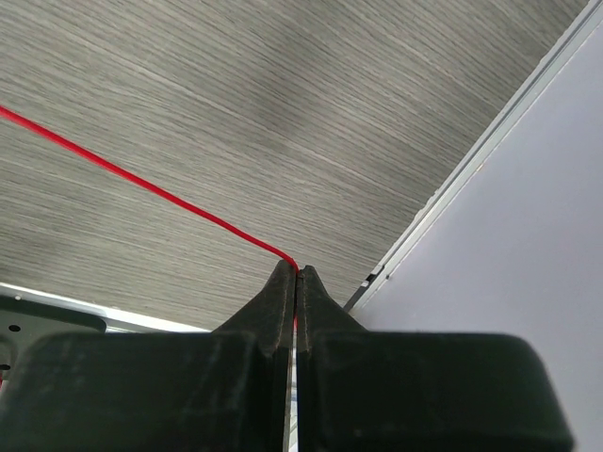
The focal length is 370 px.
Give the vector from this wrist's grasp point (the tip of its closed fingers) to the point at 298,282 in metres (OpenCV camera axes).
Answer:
(0.001, 0.000, -0.031)

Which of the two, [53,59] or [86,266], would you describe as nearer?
[53,59]

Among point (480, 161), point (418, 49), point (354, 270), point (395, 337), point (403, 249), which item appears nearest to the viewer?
point (395, 337)

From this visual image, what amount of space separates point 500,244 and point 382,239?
0.076 metres

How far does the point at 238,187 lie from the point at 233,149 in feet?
0.078

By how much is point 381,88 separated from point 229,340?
18.9cm

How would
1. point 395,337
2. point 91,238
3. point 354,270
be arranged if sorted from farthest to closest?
point 354,270 > point 91,238 > point 395,337

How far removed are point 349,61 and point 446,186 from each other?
10.8 cm

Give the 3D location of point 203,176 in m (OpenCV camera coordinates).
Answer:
(-0.055, -0.027, 0.206)

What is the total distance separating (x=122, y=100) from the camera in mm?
176

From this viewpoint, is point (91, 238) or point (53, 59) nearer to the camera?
point (53, 59)

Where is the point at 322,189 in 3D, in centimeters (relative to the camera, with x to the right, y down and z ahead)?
(1.2, -2.2, 22.6)

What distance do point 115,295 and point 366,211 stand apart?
0.174 m

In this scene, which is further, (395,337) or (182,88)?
(182,88)

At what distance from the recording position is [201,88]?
7.08 inches

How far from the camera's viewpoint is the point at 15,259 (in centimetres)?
21.3

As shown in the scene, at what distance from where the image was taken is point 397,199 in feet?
0.788

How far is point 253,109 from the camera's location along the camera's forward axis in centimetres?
19.0

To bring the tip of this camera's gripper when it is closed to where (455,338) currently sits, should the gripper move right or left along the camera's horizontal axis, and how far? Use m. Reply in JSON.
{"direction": "right", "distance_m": 0.017}

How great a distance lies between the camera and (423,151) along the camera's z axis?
0.225 metres

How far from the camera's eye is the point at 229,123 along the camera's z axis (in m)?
0.192

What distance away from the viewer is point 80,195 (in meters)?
0.199

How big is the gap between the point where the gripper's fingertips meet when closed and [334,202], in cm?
9.2

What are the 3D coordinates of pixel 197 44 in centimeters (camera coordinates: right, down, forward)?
(-4.9, -8.3, 16.9)

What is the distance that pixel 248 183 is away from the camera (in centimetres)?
21.4

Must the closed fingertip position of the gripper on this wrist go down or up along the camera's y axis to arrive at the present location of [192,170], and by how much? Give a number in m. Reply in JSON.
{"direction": "up", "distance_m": 0.048}

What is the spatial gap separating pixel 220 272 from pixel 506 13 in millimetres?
220
